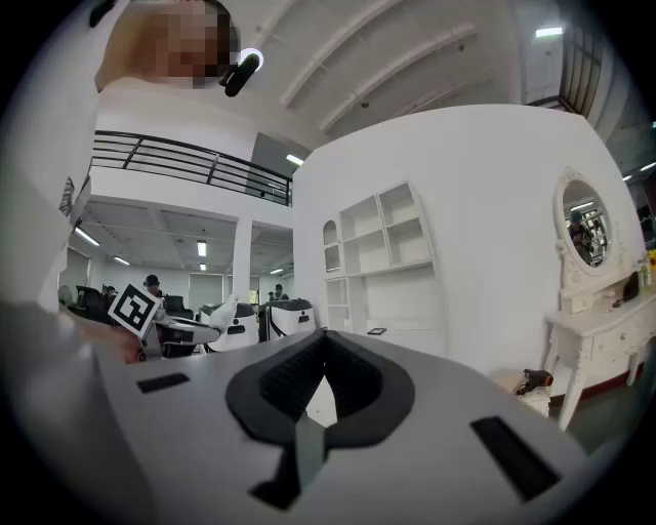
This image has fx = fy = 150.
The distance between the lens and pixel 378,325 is 1.31 meters.
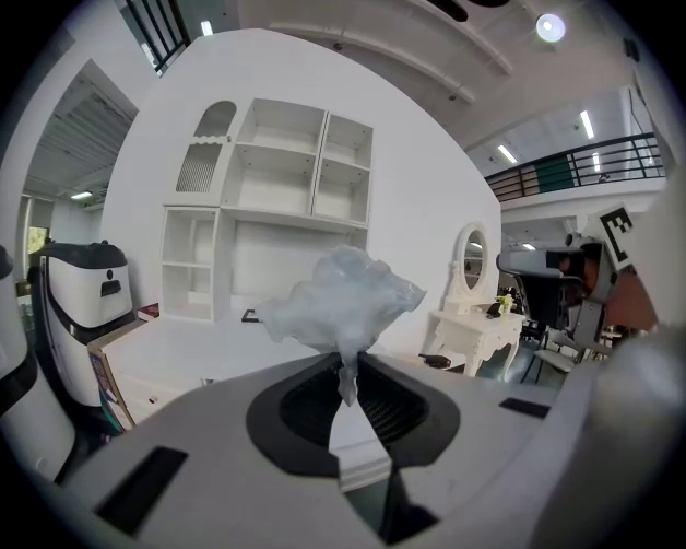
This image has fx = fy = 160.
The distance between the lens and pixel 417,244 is 1.17 meters.
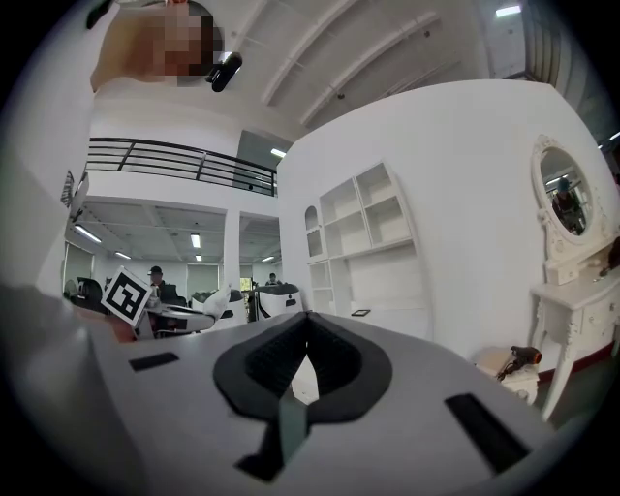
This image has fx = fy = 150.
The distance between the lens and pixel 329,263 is 1.26 meters.
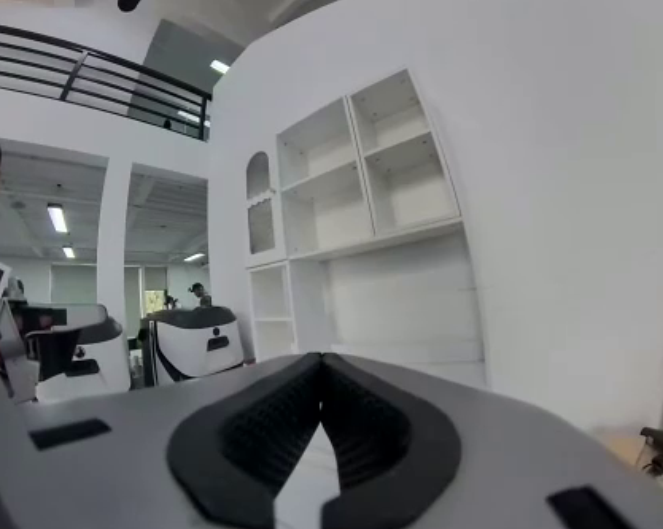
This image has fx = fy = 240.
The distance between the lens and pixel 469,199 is 0.84 meters.
